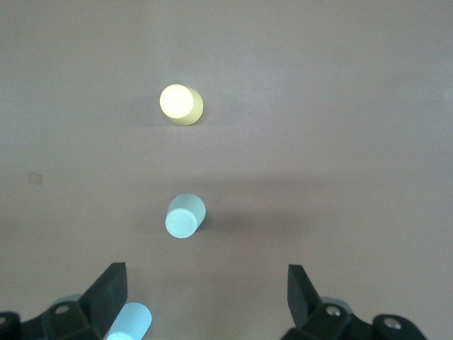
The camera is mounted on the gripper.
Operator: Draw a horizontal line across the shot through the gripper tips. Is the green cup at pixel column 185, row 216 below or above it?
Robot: above
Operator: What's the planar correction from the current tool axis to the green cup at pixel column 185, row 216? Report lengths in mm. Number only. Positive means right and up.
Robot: [-61, -57]
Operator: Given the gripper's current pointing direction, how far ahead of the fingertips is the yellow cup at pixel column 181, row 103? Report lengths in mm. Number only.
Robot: 314
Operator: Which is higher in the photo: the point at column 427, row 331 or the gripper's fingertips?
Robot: the gripper's fingertips
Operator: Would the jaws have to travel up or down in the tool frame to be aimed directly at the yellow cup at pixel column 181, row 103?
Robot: up
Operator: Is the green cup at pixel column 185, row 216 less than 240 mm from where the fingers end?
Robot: nope
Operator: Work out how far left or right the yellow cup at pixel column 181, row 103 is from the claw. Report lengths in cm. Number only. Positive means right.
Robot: -6.4
